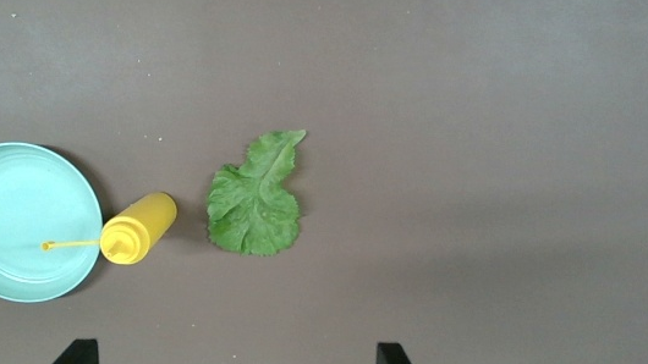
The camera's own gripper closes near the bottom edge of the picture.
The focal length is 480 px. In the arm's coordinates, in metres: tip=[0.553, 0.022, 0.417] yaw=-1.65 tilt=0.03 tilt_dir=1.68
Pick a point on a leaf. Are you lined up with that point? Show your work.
Leaf: pixel (252, 213)
Spot straight below the gripper: (270, 190)
Error right in the image ≈ -0.023 m
Error up in the image ≈ -0.028 m
Image right, in the arm's axes = (cos(yaw), sin(yaw)) = (cos(-1.65), sin(-1.65)) = (-0.079, -0.997)
Image up, in the arm's axes = (-sin(yaw), cos(yaw)) = (0.997, -0.079)
Move = error right × image right + error up × image up = -0.023 × (-0.079, -0.997) + (-0.028) × (0.997, -0.079) = (-0.026, 0.025) m
New position = tip + move = (0.553, 0.022) + (-0.026, 0.025) = (0.527, 0.047) m
Distance to move = √((-0.026)² + 0.025²) = 0.036 m
Lined up (within 0.02 m)? 0.036 ≥ 0.02, so no
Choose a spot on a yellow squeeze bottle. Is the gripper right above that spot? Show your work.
Yellow squeeze bottle: pixel (130, 233)
Spot straight below the gripper: (270, 190)
Error right in the image ≈ -0.128 m
Error up in the image ≈ -0.020 m
Image right, in the arm's axes = (cos(yaw), sin(yaw)) = (cos(-1.65), sin(-1.65)) = (-0.079, -0.997)
Image up, in the arm's axes = (-sin(yaw), cos(yaw)) = (0.997, -0.079)
Move = error right × image right + error up × image up = -0.128 × (-0.079, -0.997) + (-0.020) × (0.997, -0.079) = (-0.010, 0.129) m
New position = tip + move = (0.553, 0.022) + (-0.010, 0.129) = (0.543, 0.151) m
Distance to move = √((-0.010)² + 0.129²) = 0.129 m
Lined up (within 0.02 m)? 0.129 ≥ 0.02, so no
